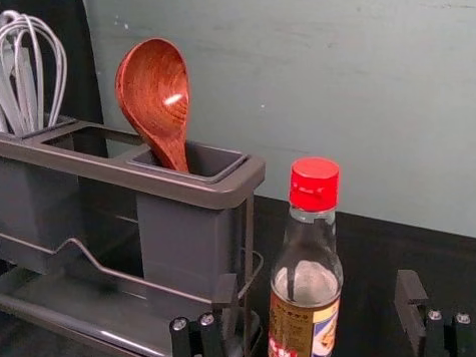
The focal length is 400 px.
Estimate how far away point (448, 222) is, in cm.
80.5
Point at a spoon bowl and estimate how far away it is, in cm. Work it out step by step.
Location: (151, 82)
Opposite edges: (152, 38), (152, 150)
Apparent size = 150 - 38 = 112 px
Actual size ~ 7.2 cm
Depth = focal length * actual size / apparent size = 400 * 7.2 / 112 = 25.7 cm
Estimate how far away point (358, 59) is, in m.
0.749
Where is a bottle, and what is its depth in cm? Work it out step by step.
Location: (307, 278)
Opposite edges: (274, 263), (340, 266)
Apparent size = sqrt((340 - 274)**2 + (266 - 263)**2) = 66 px
Actual size ~ 4.1 cm
Depth = focal length * actual size / apparent size = 400 * 4.1 / 66 = 24.8 cm
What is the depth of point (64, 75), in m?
0.293
